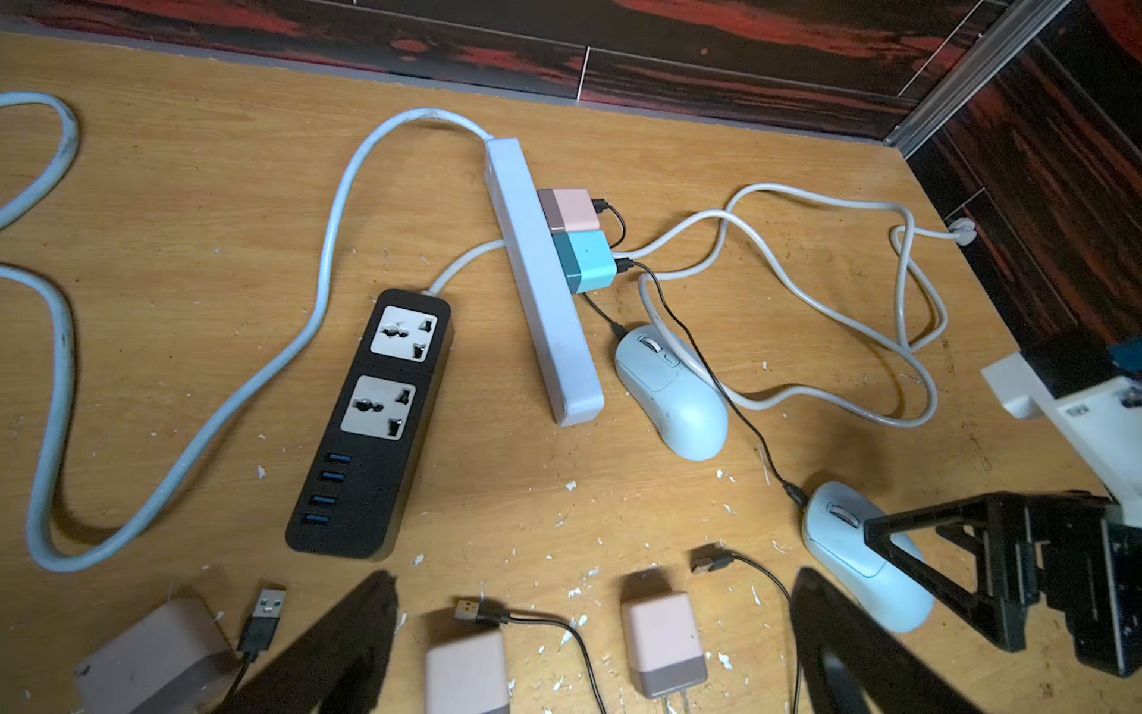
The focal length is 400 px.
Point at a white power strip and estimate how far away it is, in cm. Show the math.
Pixel: (549, 308)
Endpoints: (499, 139), (584, 422)
Apparent span = sqrt((584 - 499)^2 + (422 - 139)^2) = 295 px
Actual span ≈ 22.0 cm
Depth = focal length * actual span / apparent span = 400 * 22.0 / 295 = 29.8 cm
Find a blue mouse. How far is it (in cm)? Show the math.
Pixel: (684, 405)
Endpoints: (619, 344), (721, 448)
Apparent span = sqrt((721 - 619)^2 + (448 - 344)^2) = 146 px
Actual span ≈ 10.4 cm
Depth = focal length * actual span / apparent span = 400 * 10.4 / 146 = 28.5 cm
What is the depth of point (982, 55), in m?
0.494
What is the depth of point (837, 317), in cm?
39.8
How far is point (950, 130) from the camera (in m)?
0.548
